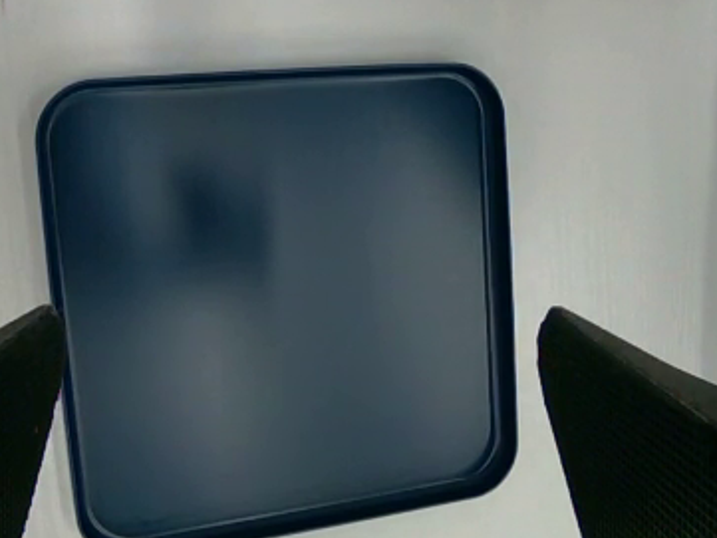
Operator: Can you tell me which is farther away, point (x=565, y=437) or point (x=225, y=451)?
Robot: Point (x=225, y=451).
Operator: From this vantage point, how far off is point (x=153, y=30)? Round it.
Robot: 28 centimeters.
Operator: How far does point (x=342, y=114) lie from the point of view of this shot? Round it.
Robot: 31 centimeters.
Operator: Estimate how far from the lens point (x=251, y=441) is. Round it.
Robot: 31 centimeters.
Operator: Please report the distance between the lens and point (x=161, y=44). Round it.
Robot: 28 centimeters.
Operator: Is the separation between point (x=165, y=529) and the camera under 50 centimeters? Yes or no?
Robot: Yes.
Operator: Point (x=565, y=437) and point (x=153, y=30): distance? Round it.
Robot: 22 centimeters.
